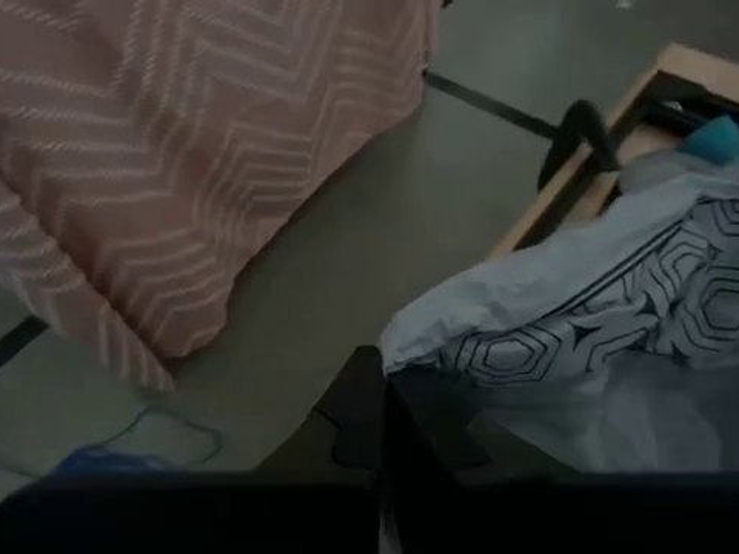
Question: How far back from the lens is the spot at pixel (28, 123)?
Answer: 60.8 centimetres

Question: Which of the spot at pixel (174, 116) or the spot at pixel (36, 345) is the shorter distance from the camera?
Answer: The spot at pixel (174, 116)

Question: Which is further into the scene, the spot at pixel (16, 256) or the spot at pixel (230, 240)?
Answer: The spot at pixel (230, 240)

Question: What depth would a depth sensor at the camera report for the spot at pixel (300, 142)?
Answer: 114.6 centimetres

